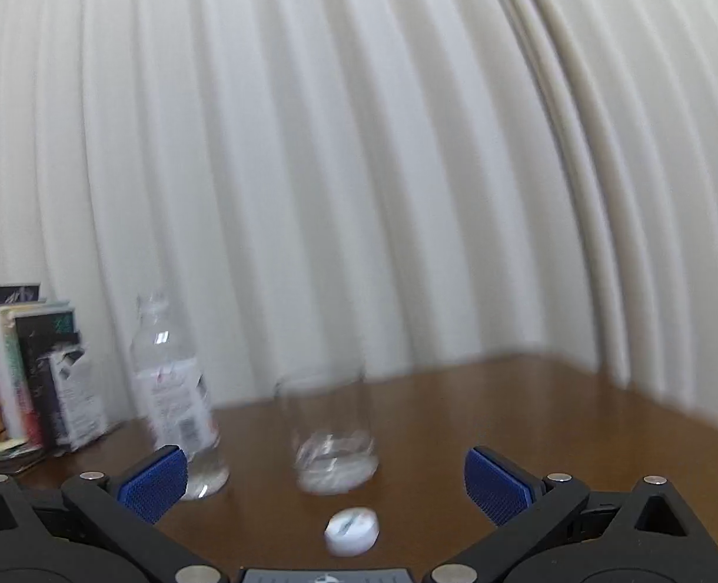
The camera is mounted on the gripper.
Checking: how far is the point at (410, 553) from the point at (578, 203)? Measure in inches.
About 24.4 in

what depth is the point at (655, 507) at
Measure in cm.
About 6.8 cm

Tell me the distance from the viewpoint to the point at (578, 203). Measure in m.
About 0.646 m

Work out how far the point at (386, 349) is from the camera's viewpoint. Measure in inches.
About 28.1 in

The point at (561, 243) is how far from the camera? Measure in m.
About 0.664 m

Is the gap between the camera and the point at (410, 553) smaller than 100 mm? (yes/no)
No

